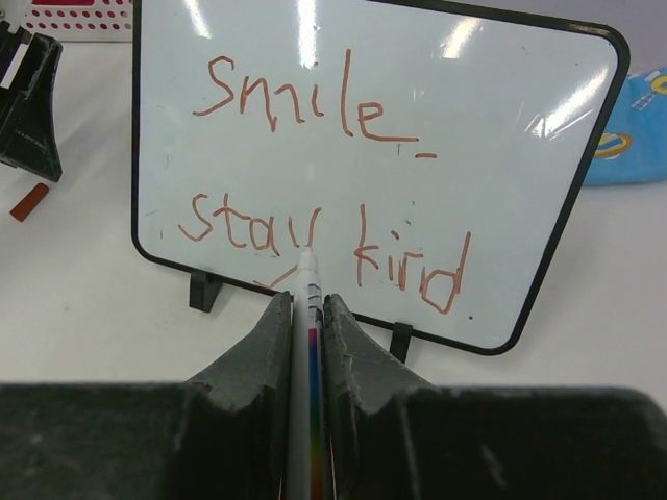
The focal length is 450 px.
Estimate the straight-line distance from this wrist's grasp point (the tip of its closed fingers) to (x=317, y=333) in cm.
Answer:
2.9

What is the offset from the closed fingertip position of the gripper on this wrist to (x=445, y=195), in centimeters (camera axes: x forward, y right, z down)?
(13.6, 7.8, -5.2)

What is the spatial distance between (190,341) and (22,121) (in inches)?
8.19

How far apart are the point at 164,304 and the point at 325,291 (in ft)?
0.437

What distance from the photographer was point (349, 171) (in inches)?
11.53

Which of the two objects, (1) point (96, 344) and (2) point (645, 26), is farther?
(2) point (645, 26)

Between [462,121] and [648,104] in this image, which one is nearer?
[462,121]

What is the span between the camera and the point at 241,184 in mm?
312

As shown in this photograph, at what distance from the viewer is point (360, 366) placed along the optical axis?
0.087 meters

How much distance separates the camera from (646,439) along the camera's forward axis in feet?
0.108

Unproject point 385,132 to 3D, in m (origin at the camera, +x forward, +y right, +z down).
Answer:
(0.280, 0.032, -0.072)

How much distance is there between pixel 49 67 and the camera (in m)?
0.329

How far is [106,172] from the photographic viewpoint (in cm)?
42.6

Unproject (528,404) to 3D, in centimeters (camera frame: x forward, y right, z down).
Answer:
(3.4, 1.5, 1.2)

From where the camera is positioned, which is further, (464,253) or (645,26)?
(645,26)

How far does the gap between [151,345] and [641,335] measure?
383mm

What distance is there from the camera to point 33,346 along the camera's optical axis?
0.329m

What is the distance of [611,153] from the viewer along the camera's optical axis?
17.39 inches

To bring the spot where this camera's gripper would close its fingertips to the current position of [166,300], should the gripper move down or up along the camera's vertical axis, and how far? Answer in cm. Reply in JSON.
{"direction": "down", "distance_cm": 2.3}

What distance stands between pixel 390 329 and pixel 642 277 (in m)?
0.236

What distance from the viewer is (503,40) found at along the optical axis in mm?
249

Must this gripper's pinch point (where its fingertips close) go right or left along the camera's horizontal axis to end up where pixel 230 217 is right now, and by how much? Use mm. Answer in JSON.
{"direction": "left", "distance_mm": 66}

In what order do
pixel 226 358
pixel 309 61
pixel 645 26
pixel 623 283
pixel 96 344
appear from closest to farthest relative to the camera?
1. pixel 226 358
2. pixel 309 61
3. pixel 96 344
4. pixel 623 283
5. pixel 645 26

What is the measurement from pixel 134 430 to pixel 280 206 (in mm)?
284

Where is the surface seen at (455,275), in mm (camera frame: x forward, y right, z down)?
(302, 81, 17)

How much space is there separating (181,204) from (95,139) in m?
0.199

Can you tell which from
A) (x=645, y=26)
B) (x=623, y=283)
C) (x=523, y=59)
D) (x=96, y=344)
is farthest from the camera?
(x=645, y=26)
